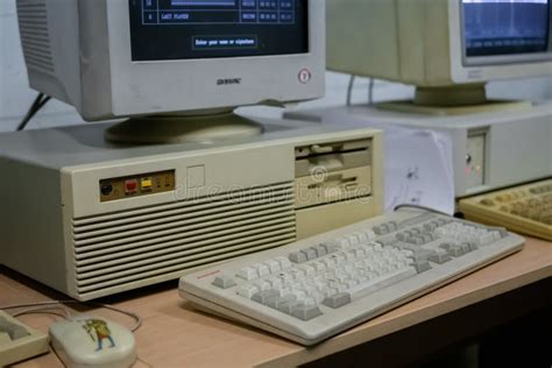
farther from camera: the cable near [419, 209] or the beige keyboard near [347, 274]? The cable.
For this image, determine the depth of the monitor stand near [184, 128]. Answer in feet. 6.2 feet.
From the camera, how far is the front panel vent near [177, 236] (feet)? 5.8 feet.
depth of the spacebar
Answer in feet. 5.6 feet.
